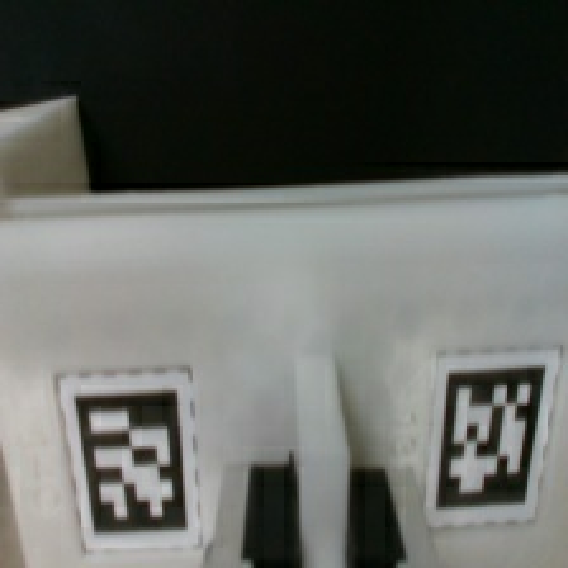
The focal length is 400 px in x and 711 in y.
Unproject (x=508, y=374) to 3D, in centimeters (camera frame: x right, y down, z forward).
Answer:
(6.0, 1.5, 11.0)

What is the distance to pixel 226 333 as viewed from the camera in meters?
0.104

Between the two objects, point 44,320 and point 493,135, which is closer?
point 44,320

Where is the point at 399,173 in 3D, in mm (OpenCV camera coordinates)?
(38, -20, 137)

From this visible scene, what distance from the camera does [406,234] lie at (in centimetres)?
9.9

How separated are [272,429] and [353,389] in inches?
0.91

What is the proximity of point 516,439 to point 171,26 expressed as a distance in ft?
0.395

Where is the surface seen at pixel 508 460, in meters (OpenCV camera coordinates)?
(0.064, 0.029, 0.116)

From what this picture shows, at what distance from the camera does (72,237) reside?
0.315 feet

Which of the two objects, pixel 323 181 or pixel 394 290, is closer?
pixel 394 290

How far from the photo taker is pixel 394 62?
129mm

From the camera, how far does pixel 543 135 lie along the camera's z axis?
0.141 meters

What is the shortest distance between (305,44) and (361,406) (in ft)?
0.211

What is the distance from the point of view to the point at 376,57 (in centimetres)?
12.8

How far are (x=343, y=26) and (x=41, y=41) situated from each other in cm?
8.9

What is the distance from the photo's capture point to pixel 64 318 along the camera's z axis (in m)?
0.101

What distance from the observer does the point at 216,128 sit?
126 millimetres

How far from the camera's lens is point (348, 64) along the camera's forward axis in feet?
0.419

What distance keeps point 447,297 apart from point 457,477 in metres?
0.033

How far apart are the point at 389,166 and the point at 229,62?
5.6 cm
